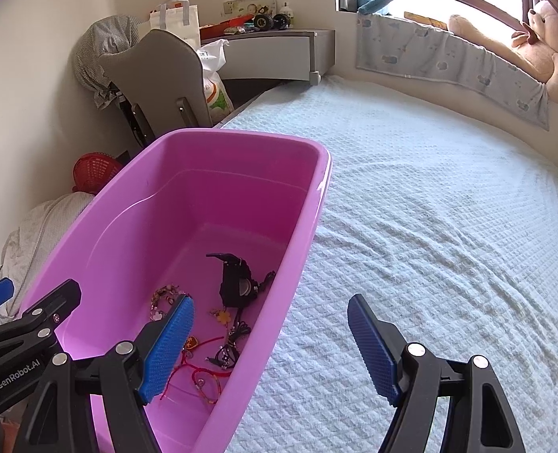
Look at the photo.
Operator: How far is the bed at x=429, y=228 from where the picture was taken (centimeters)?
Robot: The z-distance from the camera to the bed at x=429, y=228 is 41.9 cm.
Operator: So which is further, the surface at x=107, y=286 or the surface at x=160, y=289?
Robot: In terms of distance to the camera, between the surface at x=107, y=286 and the surface at x=160, y=289 the larger belongs to the surface at x=160, y=289.
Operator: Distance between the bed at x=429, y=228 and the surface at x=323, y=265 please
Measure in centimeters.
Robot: A straight line from the bed at x=429, y=228 to the surface at x=323, y=265 would be 23.8 cm long.
